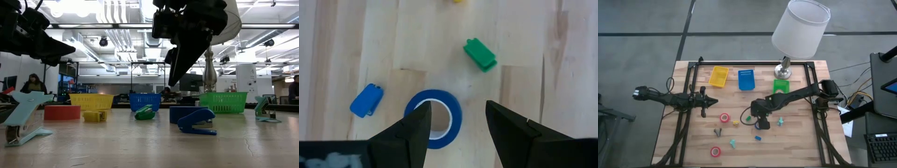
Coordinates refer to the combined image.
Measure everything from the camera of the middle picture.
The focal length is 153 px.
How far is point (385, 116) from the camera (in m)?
0.190
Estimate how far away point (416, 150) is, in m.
0.070
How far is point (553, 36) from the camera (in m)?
0.166
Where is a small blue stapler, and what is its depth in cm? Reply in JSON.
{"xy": [366, 100], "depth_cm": 17.6}
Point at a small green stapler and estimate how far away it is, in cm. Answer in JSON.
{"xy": [480, 55], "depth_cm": 16.0}
